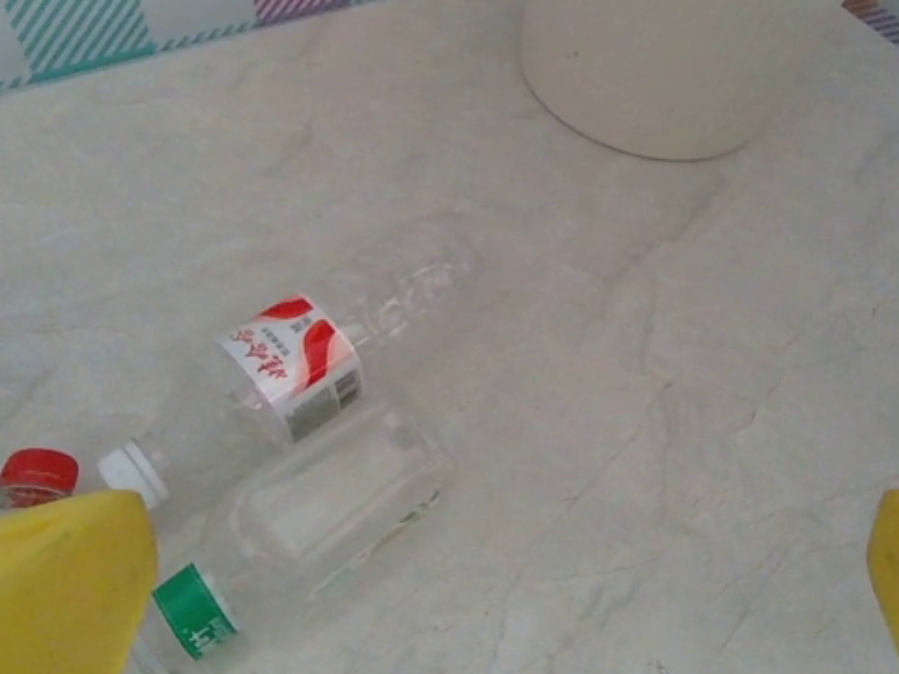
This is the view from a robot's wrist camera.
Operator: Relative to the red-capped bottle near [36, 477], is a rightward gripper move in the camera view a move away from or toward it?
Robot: away from
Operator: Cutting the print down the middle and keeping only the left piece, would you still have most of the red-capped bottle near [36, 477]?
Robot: yes
